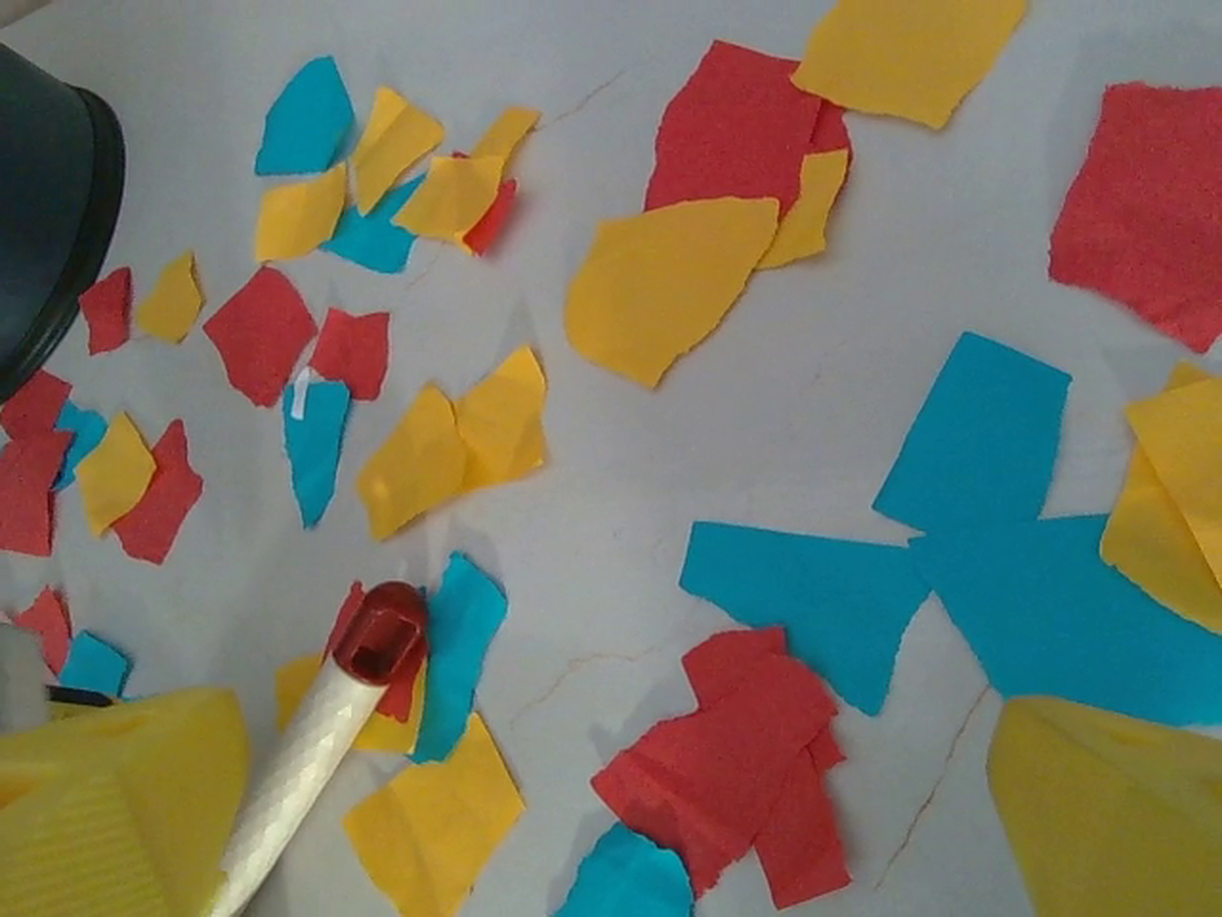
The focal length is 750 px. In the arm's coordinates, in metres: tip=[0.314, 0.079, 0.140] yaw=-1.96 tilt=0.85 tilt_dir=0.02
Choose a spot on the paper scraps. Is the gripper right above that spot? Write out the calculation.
Paper scraps: pixel (411, 459)
Where the gripper would land: (807, 704)
Gap right in the image ≈ -0.143 m
Gap up in the image ≈ 0.087 m
Image right, in the arm's axes = (cos(yaw), sin(yaw)) = (cos(-1.96), sin(-1.96)) = (-0.379, -0.925)
Image up, in the arm's axes = (-sin(yaw), cos(yaw)) = (0.925, -0.379)
Move = gap right · image right + gap up · image up = -0.143 · (-0.379, -0.925) + 0.087 · (0.925, -0.379) = (0.135, 0.099) m
New position = tip + move = (0.314, 0.079) + (0.135, 0.099) = (0.449, 0.178) m
Length of the move = √(0.135² + 0.099²) = 0.167 m
Lined up (within 0.02 m)? 0.167 ≥ 0.02, so no
